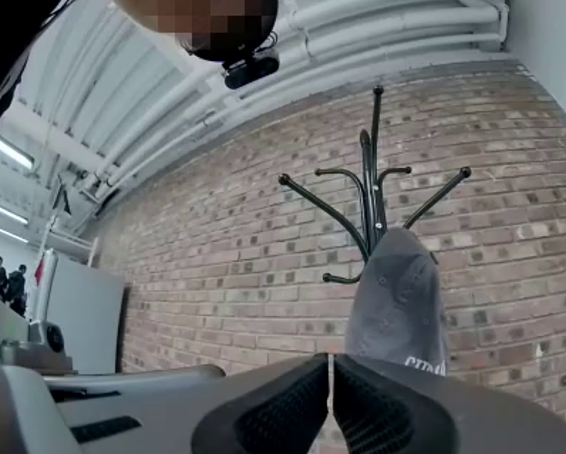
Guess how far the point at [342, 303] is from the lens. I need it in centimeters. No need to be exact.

Looks like 62 centimeters.

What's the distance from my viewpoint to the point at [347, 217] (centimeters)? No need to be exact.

74 centimeters or so.

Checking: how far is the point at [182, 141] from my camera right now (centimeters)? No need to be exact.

About 163 centimeters from the camera.

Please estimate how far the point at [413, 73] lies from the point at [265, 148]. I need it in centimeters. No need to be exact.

It comes to 92 centimeters.

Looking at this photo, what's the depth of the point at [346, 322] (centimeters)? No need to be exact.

Approximately 59 centimeters.

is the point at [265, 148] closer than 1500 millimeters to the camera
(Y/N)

Y

